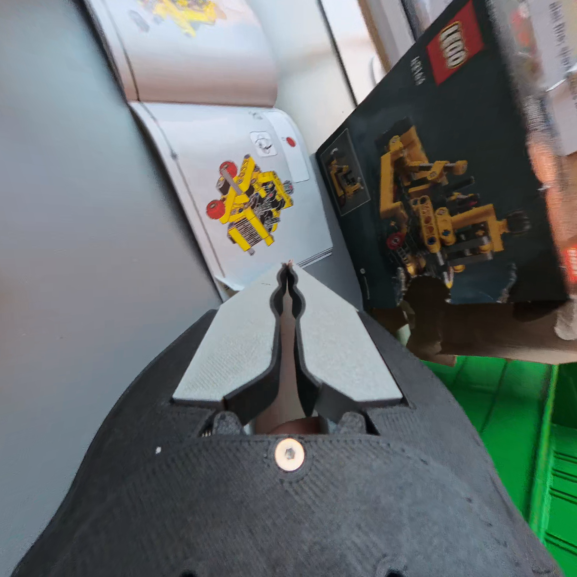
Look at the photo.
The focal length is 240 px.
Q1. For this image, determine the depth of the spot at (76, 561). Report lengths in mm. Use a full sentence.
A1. Looking through the camera, the spot at (76, 561) is about 37 mm away.

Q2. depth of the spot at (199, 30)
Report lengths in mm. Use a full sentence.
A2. From the viewpoint of this photo, the spot at (199, 30) is 136 mm away.

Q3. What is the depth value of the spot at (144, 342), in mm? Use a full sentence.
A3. The photo places the spot at (144, 342) at a depth of 117 mm.

